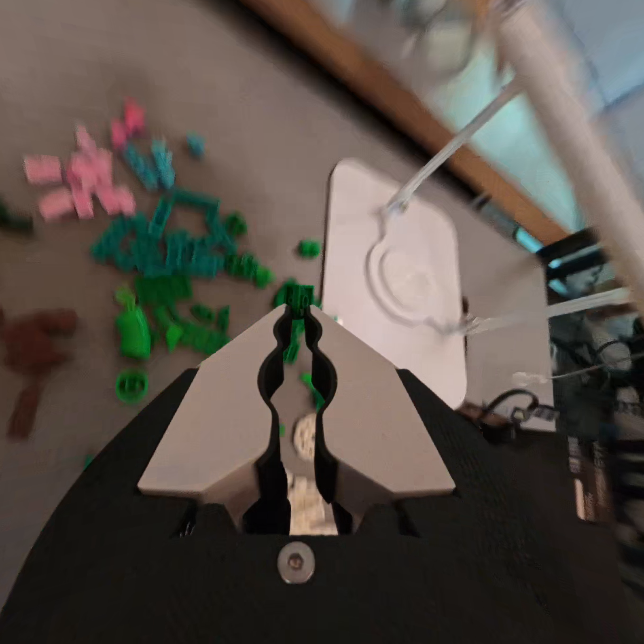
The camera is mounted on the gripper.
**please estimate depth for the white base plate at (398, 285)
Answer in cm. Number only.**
30.3

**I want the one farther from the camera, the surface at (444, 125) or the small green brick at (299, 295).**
surface at (444, 125)

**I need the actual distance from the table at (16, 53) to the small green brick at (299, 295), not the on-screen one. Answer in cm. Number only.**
24.1

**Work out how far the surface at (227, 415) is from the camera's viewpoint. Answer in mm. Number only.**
78

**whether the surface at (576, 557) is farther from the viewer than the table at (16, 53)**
yes

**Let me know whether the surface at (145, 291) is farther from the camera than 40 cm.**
no

